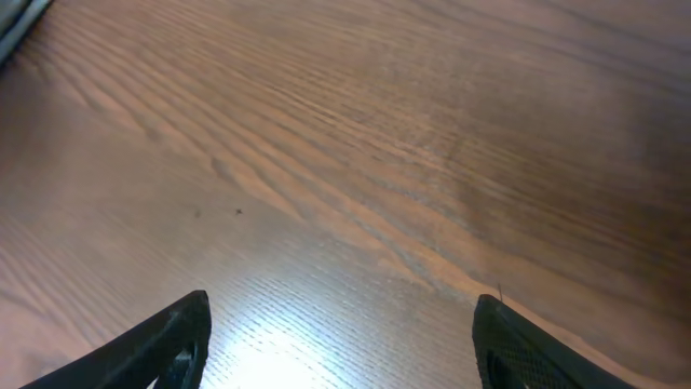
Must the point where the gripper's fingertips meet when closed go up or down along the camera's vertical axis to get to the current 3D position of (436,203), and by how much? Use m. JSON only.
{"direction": "up", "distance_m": 0.027}

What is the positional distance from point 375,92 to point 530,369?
0.244 metres

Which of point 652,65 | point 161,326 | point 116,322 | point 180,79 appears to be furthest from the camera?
point 180,79

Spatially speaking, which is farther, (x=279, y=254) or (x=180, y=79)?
(x=180, y=79)

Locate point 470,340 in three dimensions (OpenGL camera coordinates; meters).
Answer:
(0.084, -0.097, -0.228)

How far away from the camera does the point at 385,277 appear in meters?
0.249

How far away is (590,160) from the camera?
235mm

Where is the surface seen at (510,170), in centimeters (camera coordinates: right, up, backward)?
(11.8, 1.6, -24.5)

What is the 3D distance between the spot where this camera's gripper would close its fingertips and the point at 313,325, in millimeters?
171

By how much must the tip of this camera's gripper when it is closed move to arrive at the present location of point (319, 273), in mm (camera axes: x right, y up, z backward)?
(-17, -25, -166)

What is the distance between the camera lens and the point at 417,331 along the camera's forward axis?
237mm

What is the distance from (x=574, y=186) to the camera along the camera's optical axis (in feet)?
0.766

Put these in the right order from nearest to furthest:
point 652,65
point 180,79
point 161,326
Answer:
point 161,326 → point 652,65 → point 180,79

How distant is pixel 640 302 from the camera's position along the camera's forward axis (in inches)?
8.31

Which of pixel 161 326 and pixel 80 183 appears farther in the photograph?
pixel 80 183

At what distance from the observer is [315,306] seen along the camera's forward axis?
0.256 m

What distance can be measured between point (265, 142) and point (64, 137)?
0.224 m

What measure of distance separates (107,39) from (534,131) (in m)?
0.421

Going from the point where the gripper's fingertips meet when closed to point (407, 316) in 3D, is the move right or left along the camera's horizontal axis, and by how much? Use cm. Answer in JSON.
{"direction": "right", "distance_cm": 4.5}

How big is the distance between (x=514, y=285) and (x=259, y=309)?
18.2 centimetres

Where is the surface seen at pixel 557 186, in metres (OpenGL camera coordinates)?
(0.146, 0.004, -0.236)

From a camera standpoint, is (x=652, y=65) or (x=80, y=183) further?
(x=80, y=183)

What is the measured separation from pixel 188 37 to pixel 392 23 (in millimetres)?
200

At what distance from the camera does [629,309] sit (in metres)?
0.212

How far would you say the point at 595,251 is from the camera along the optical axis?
223mm

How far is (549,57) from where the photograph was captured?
25.6 cm

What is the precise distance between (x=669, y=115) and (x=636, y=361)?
0.521ft
